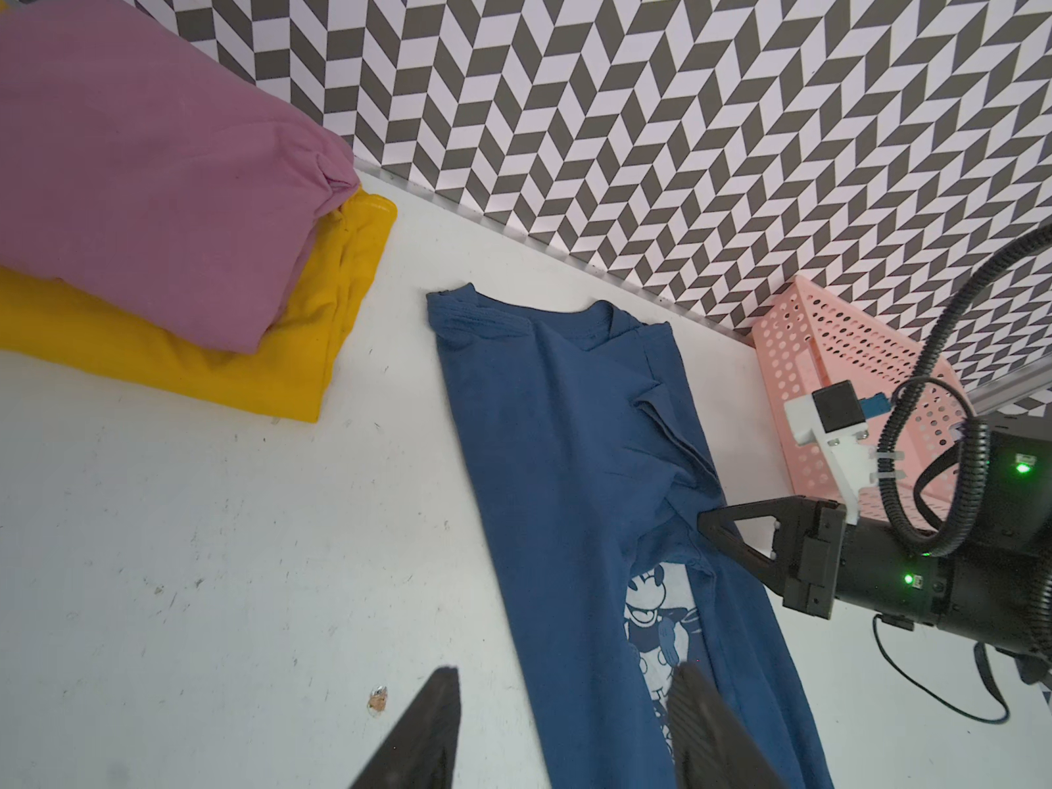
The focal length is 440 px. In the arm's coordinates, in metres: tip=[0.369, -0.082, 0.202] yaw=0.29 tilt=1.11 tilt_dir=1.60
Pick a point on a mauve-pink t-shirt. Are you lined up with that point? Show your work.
Mauve-pink t-shirt: at (80, 171)
Where the gripper would land if it went straight down: (371, 697)
Gap right in the image ≈ -0.192 m
Gap up in the image ≈ 0.204 m
Image right, in the arm's axes = (cos(yaw), sin(yaw)) = (cos(0.29), sin(0.29)) = (0.958, 0.286)
Image up, in the arm's axes = (-sin(yaw), cos(yaw)) = (-0.286, 0.958)
Move = gap right * image right + gap up * image up = -0.192 * (0.958, 0.286) + 0.204 * (-0.286, 0.958) = (-0.242, 0.141) m
Target = tip + move = (0.369, -0.082) + (-0.242, 0.141) = (0.127, 0.059) m
Distance to move = sqrt((-0.242)^2 + 0.141^2) = 0.280 m
Lined up (within 0.02 m)? 0.280 >= 0.02, so no
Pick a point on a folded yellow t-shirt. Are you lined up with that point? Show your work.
Folded yellow t-shirt: at (148, 349)
Where the gripper would land if it went straight down: (371, 697)
Gap right in the image ≈ -0.150 m
Gap up in the image ≈ 0.148 m
Image right, in the arm's axes = (cos(yaw), sin(yaw)) = (cos(0.29), sin(0.29)) = (0.958, 0.286)
Image up, in the arm's axes = (-sin(yaw), cos(yaw)) = (-0.286, 0.958)
Move = gap right * image right + gap up * image up = -0.150 * (0.958, 0.286) + 0.148 * (-0.286, 0.958) = (-0.186, 0.099) m
Target = tip + move = (0.369, -0.082) + (-0.186, 0.099) = (0.183, 0.017) m
Distance to move = sqrt((-0.186)^2 + 0.099^2) = 0.211 m
Lined up (within 0.02 m)? 0.211 >= 0.02, so no
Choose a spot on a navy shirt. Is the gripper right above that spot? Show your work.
Navy shirt: at (572, 444)
Where the gripper would land if it went straight down: (371, 697)
Gap right in the image ≈ 0.124 m
Gap up in the image ≈ 0.166 m
Image right, in the arm's axes = (cos(yaw), sin(yaw)) = (cos(0.29), sin(0.29)) = (0.958, 0.286)
Image up, in the arm's axes = (-sin(yaw), cos(yaw)) = (-0.286, 0.958)
Move = gap right * image right + gap up * image up = 0.124 * (0.958, 0.286) + 0.166 * (-0.286, 0.958) = (0.071, 0.194) m
Target = tip + move = (0.369, -0.082) + (0.071, 0.194) = (0.440, 0.112) m
Distance to move = sqrt(0.071^2 + 0.194^2) = 0.207 m
Lined up (within 0.02 m)? 0.207 >= 0.02, so no
